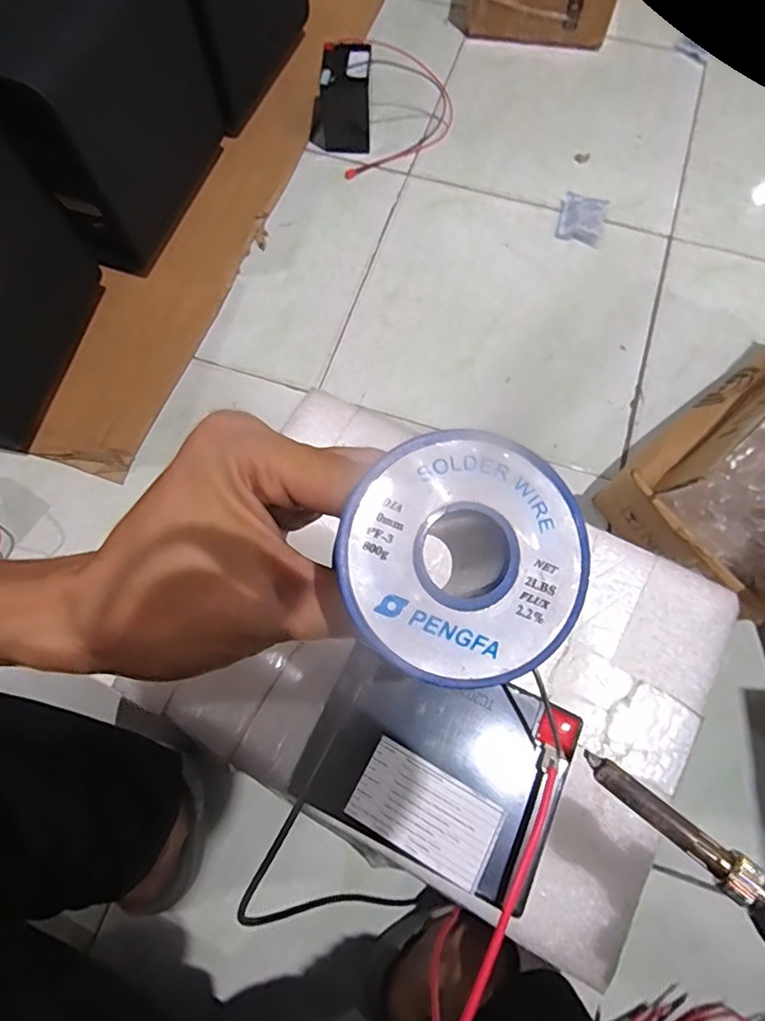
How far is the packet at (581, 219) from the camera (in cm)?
78.7
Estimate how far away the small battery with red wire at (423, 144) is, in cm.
81.6
